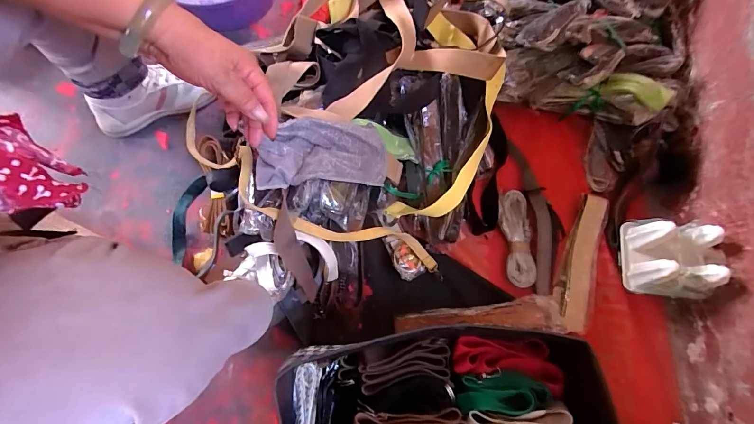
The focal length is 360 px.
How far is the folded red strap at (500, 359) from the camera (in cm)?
53.7
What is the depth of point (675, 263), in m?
0.528
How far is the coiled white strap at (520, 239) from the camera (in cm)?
64.0
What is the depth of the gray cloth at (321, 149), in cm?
53.3
